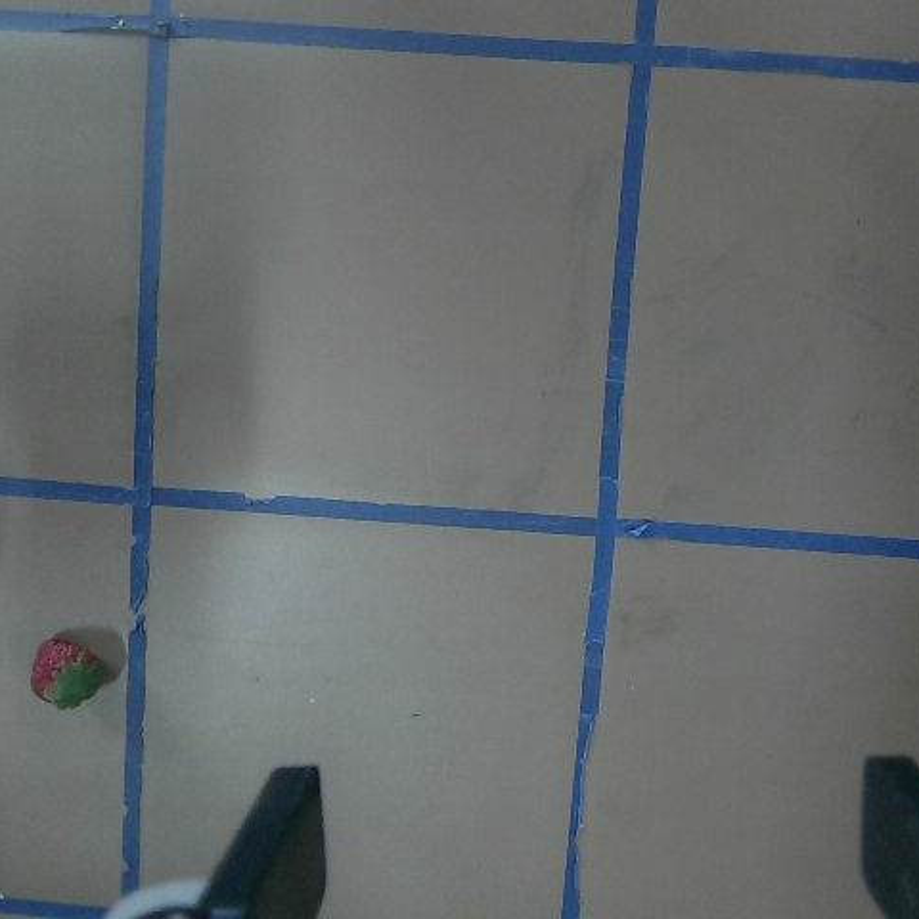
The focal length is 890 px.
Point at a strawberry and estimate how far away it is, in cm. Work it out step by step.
Position in the image: (67, 674)
Edges: (35, 659), (97, 690)
Span in the image = √((97 - 35)² + (690 - 659)²) = 69 px
Actual span ≈ 3.4 cm
Distance from the camera = focal length · actual span / span in the image = 890 · 3.4 / 69 = 43.9 cm
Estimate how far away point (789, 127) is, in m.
0.44
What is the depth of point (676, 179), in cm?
44.3
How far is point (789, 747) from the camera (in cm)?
47.4
